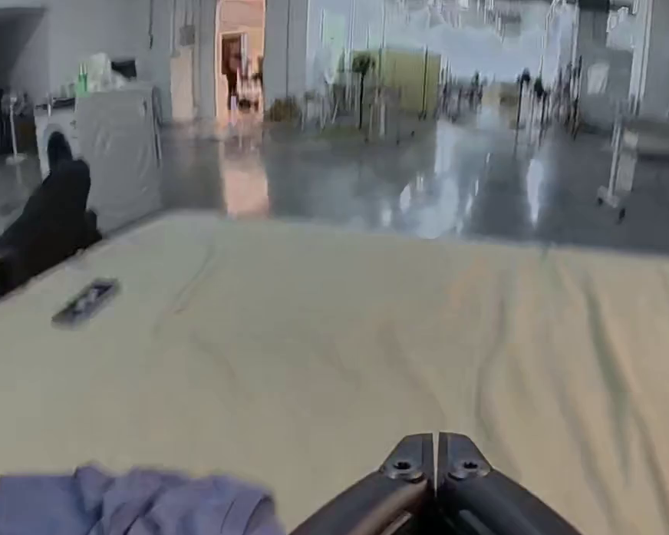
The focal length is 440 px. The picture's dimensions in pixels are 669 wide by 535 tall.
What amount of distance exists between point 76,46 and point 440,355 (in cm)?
726.5

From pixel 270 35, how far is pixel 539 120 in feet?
14.867

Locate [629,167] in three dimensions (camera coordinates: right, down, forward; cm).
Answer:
(244.5, -84.4, 302.0)

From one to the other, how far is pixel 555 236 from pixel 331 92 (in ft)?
16.076

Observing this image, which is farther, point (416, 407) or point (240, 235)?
point (240, 235)

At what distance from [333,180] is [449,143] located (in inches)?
83.64

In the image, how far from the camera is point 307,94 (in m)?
6.302

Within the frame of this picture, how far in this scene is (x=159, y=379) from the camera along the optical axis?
555 millimetres

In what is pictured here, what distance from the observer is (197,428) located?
1.554 ft

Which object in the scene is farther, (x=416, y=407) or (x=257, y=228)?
(x=257, y=228)

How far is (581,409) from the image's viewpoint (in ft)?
1.458

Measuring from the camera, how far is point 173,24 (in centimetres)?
631.6

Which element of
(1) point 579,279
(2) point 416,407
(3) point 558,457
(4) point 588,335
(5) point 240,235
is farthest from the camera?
(5) point 240,235

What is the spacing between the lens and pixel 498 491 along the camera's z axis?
0.245 ft

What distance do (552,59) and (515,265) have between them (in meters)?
6.565

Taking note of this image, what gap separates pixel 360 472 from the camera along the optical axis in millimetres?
406

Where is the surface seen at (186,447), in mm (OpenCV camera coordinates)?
(-168, 194, 445)

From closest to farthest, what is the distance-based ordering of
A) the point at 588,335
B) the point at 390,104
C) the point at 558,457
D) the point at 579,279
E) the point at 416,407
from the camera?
the point at 558,457 < the point at 416,407 < the point at 588,335 < the point at 579,279 < the point at 390,104

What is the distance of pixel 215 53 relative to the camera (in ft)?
22.009

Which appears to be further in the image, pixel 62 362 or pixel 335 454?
pixel 62 362

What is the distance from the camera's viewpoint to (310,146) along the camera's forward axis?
5.115 m

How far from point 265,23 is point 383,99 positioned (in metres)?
2.609

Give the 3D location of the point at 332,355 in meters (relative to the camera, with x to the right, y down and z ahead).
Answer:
(-0.005, 0.120, 0.591)
